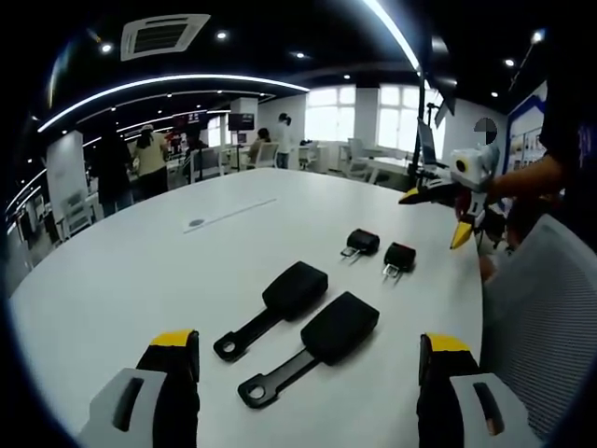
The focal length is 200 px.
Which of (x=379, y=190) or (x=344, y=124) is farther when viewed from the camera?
(x=344, y=124)

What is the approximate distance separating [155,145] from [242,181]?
1.98m

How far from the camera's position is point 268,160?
292.6 cm

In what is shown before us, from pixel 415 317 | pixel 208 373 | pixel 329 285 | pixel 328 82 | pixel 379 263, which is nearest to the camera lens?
pixel 208 373

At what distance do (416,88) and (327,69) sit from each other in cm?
200.4

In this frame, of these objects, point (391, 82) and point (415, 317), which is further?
point (391, 82)

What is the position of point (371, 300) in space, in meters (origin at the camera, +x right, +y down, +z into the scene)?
(0.087, 0.082, 0.248)

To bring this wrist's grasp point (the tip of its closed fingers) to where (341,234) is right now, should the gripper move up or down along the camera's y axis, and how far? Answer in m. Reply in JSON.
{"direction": "up", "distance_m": 0.067}

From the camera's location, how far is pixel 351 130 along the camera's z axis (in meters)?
4.11

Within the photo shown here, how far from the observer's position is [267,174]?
3.094ft

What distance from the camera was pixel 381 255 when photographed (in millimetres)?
339

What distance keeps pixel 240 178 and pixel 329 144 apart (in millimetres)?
4167

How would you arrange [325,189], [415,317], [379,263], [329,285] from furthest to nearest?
[325,189] → [379,263] → [329,285] → [415,317]

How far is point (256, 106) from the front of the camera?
4.97 meters

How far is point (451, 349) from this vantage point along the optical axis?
6.5cm

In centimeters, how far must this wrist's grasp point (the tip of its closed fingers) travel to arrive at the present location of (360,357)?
10.4

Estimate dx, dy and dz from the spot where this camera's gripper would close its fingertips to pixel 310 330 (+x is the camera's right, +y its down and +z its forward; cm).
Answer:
(-0.1, 3.3, 6.6)

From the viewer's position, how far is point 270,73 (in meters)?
3.41

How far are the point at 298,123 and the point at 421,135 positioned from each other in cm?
505.6

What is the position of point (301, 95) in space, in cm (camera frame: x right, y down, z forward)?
(-15.6, -402.4, 447.8)

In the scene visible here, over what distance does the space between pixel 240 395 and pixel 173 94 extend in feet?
20.45

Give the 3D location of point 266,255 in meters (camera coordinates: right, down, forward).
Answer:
(-0.071, 0.028, 0.338)

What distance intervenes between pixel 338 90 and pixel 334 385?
543.9cm

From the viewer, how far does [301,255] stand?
0.34m

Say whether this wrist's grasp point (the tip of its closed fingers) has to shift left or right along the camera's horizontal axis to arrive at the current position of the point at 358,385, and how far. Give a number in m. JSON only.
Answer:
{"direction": "right", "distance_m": 0.046}

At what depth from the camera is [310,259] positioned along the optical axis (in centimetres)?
33.1
